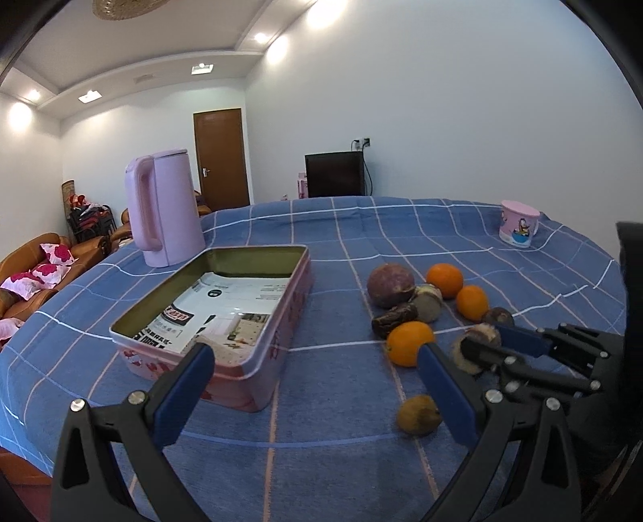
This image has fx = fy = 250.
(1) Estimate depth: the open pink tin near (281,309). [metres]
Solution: 0.19 m
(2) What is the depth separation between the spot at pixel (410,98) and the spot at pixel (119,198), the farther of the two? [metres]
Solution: 1.81 m
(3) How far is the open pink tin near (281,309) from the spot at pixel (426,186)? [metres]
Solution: 1.46 m
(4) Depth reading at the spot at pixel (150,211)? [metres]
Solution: 0.35 m
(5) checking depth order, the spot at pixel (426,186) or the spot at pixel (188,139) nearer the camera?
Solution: the spot at pixel (426,186)
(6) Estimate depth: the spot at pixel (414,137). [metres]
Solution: 1.27 m
